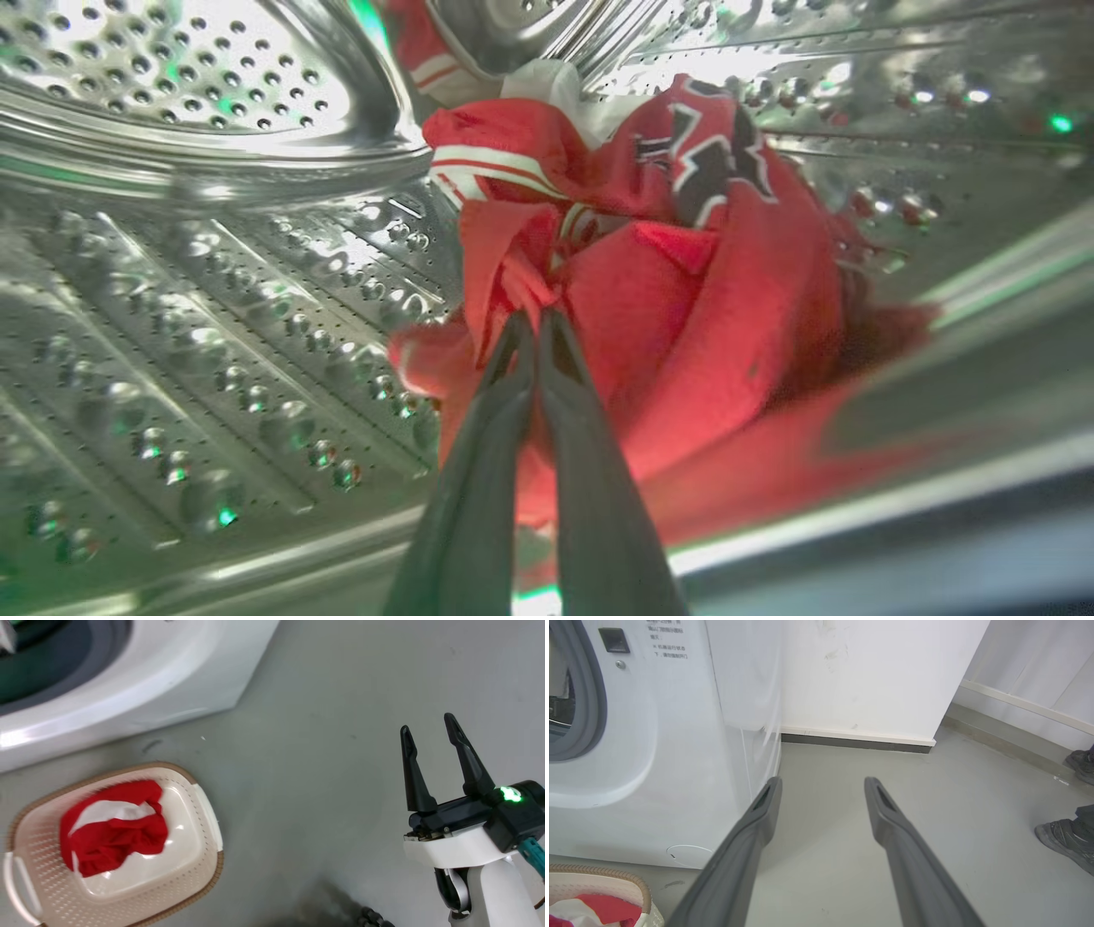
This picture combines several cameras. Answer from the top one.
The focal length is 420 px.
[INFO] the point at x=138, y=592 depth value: 10.5 cm
